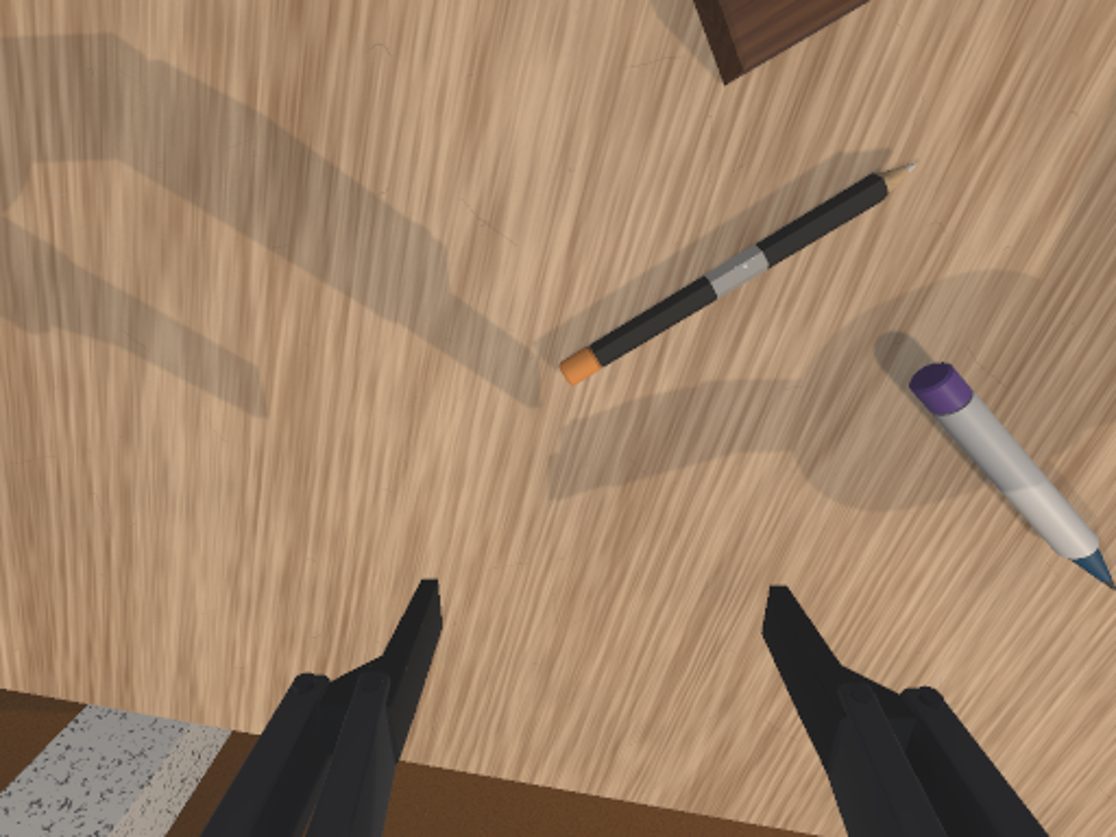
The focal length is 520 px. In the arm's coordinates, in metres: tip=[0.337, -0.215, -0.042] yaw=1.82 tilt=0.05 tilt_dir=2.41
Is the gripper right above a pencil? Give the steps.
Pencil: at (733, 273)
Where the gripper would land: (588, 511)
Offset right in the picture ≈ 0.044 m
Offset up in the picture ≈ 0.093 m
Picture right, in the arm's axes = (cos(yaw), sin(yaw)) = (cos(1.82), sin(1.82)) = (-0.247, 0.969)
Picture up, in the arm's axes = (-sin(yaw), cos(yaw)) = (-0.969, -0.247)
Move = offset right * picture right + offset up * picture up = 0.044 * (-0.247, 0.969) + 0.093 * (-0.969, -0.247) = (-0.101, 0.020) m
Goal = tip + move = (0.337, -0.215) + (-0.101, 0.020) = (0.236, -0.195) m
Length of the move = sqrt((-0.101)^2 + 0.020^2) = 0.103 m
Lined up (within 0.02 m)? 0.103 >= 0.02, so no
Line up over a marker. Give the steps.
Marker: at (1008, 467)
Where the gripper would land: (588, 511)
Offset right in the picture ≈ 0.150 m
Offset up in the picture ≈ 0.026 m
Picture right, in the arm's axes = (cos(yaw), sin(yaw)) = (cos(1.82), sin(1.82)) = (-0.247, 0.969)
Picture up, in the arm's axes = (-sin(yaw), cos(yaw)) = (-0.969, -0.247)
Move = offset right * picture right + offset up * picture up = 0.150 * (-0.247, 0.969) + 0.026 * (-0.969, -0.247) = (-0.062, 0.139) m
Goal = tip + move = (0.337, -0.215) + (-0.062, 0.139) = (0.275, -0.076) m
Length of the move = sqrt((-0.062)^2 + 0.139^2) = 0.152 m
Lined up already (within 0.02 m)? 0.152 >= 0.02, so no
